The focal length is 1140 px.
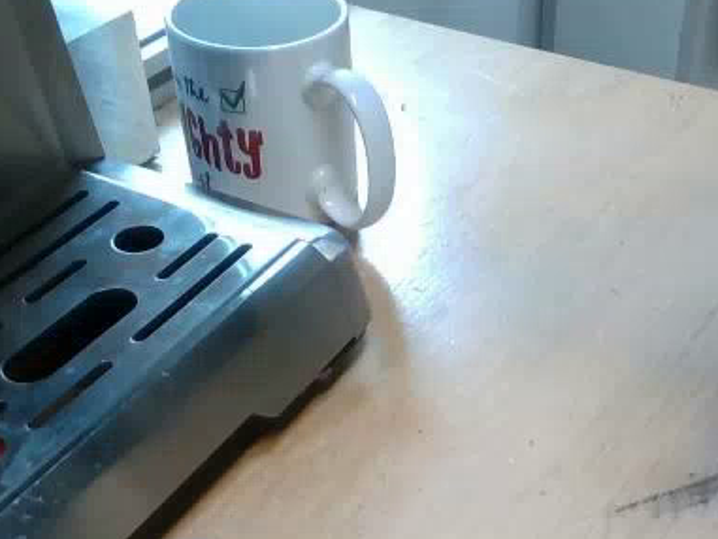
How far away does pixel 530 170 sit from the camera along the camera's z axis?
59.3 cm

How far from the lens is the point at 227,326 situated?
0.402 metres

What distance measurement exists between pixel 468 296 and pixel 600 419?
9.5 centimetres

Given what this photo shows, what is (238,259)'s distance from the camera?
1.423 ft

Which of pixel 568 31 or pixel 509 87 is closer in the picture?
pixel 509 87

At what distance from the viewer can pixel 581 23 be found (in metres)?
1.431

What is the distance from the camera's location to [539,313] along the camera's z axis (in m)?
0.493

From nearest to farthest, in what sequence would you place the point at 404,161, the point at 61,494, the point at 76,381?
1. the point at 61,494
2. the point at 76,381
3. the point at 404,161

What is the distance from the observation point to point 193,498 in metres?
0.411

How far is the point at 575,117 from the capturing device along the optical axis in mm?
639

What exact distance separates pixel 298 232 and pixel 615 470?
0.151 meters

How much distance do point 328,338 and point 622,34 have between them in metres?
1.061

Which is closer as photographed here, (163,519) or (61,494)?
(61,494)

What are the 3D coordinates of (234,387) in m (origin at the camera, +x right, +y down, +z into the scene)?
(-0.043, 0.041, 0.400)

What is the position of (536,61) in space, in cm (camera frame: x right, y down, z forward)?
(10.7, -12.6, 69.9)

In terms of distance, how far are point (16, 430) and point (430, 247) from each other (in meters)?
0.233

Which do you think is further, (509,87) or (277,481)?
(509,87)

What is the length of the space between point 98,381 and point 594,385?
19.3 centimetres

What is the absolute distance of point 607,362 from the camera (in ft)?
1.522

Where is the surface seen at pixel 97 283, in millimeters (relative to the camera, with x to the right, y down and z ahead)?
(-94, 6, 424)

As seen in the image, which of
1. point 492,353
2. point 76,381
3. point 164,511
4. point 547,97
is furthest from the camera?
point 547,97

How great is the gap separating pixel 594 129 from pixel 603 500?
0.921 ft

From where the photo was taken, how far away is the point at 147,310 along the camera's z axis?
409 millimetres
